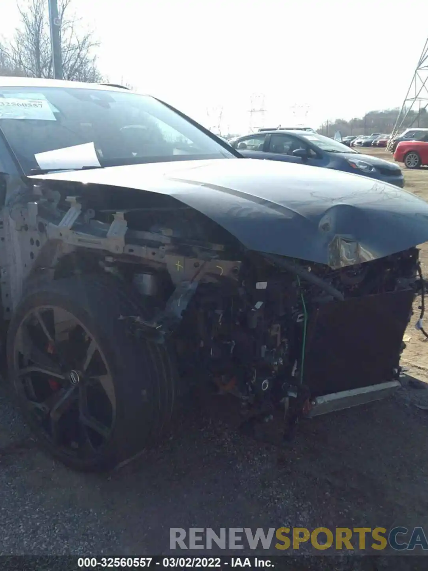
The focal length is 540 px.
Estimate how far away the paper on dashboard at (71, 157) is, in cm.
285.2
